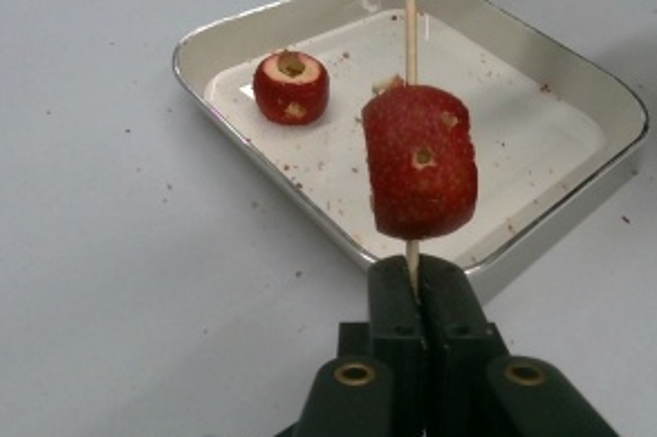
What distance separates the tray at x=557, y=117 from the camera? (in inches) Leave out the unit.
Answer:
8
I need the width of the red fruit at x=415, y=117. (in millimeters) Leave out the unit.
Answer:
18
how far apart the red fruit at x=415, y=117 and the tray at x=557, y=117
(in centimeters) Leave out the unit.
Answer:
16
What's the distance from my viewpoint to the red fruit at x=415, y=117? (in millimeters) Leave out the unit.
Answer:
78
